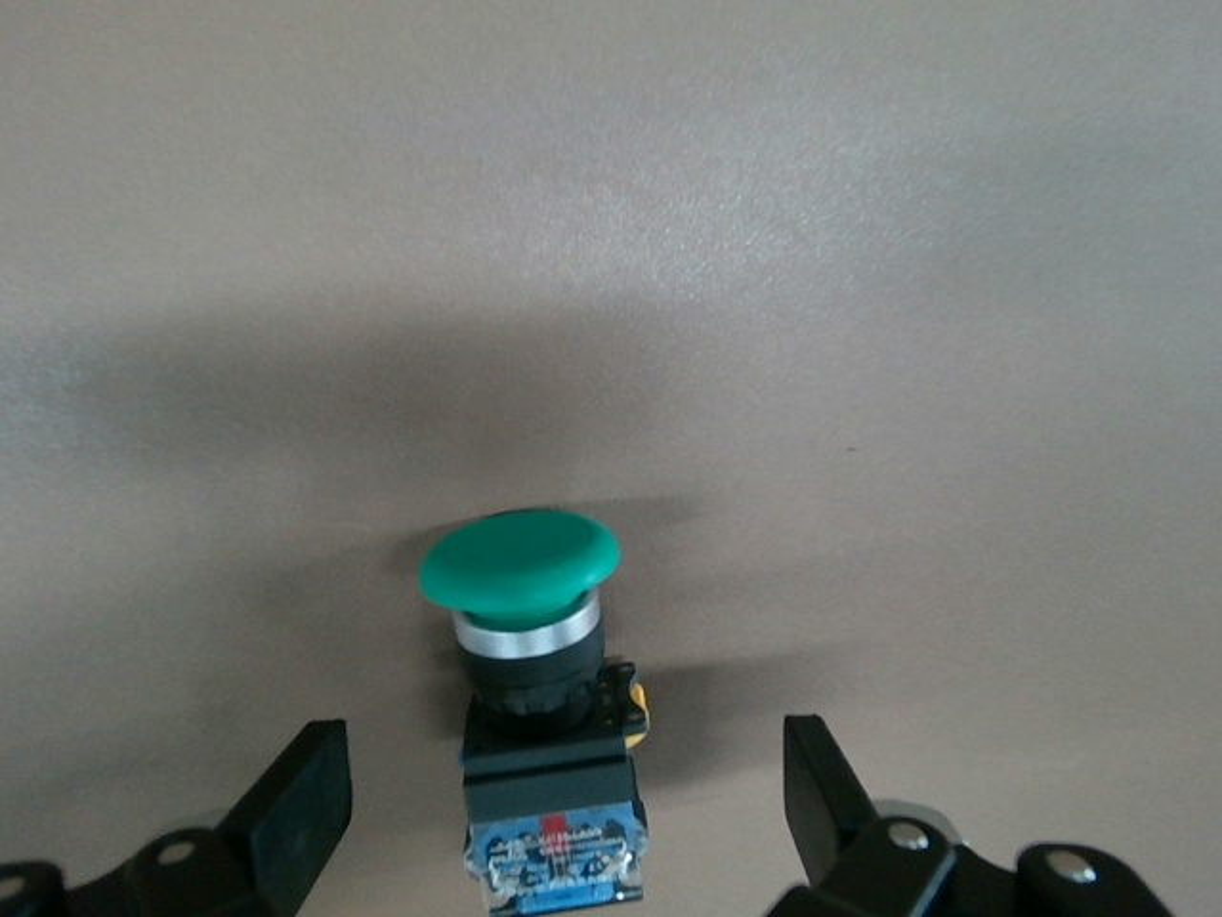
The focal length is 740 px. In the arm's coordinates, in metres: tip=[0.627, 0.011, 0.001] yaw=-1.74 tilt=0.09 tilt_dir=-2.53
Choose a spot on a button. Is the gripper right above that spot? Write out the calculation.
Button: pixel (545, 726)
Spot straight below the gripper: (566, 730)
Gap right in the image ≈ -0.004 m
Gap up in the image ≈ 0.010 m
Image right, in the arm's axes = (cos(yaw), sin(yaw)) = (cos(-1.74), sin(-1.74)) = (-0.168, -0.986)
Image up, in the arm's axes = (-sin(yaw), cos(yaw)) = (0.986, -0.168)
Move = gap right × image right + gap up × image up = -0.004 × (-0.168, -0.986) + 0.010 × (0.986, -0.168) = (0.011, 0.002) m
New position = tip + move = (0.627, 0.011) + (0.011, 0.002) = (0.638, 0.013) m
Distance to move = √(0.011² + 0.002²) = 0.011 m
Lined up (within 0.02 m)? 0.011 < 0.02, so yes
